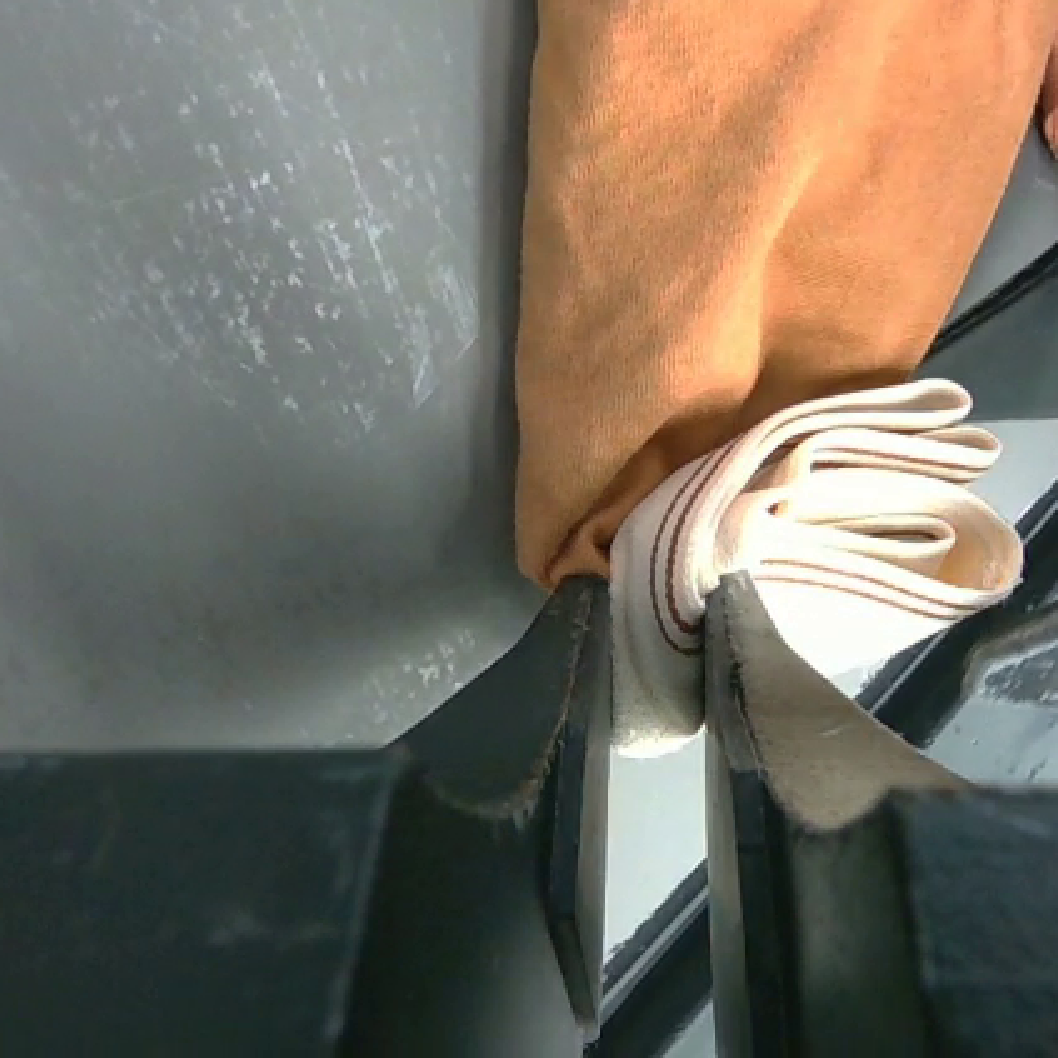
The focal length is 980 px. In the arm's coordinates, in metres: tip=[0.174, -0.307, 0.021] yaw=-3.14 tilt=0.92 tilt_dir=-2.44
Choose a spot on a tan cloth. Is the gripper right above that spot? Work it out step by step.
Tan cloth: pixel (796, 46)
Going straight down, the gripper lands at: (599, 559)
Gap right in the picture ~ 0.015 m
Gap up in the picture ~ 0.076 m
Picture right, in the arm's axes = (cos(yaw), sin(yaw)) = (cos(-3.14), sin(-3.14)) = (-1.000, -0.002)
Picture up, in the arm's axes = (-sin(yaw), cos(yaw)) = (0.002, -1.000)
Move = gap right * picture right + gap up * picture up = 0.015 * (-1.000, -0.002) + 0.076 * (0.002, -1.000) = (-0.015, -0.076) m
New position = tip + move = (0.174, -0.307) + (-0.015, -0.076) = (0.159, -0.383) m
Length of the move = sqrt((-0.015)**2 + (-0.076)**2) = 0.077 m
Lined up (within 0.02 m)? 0.077 >= 0.02, so no
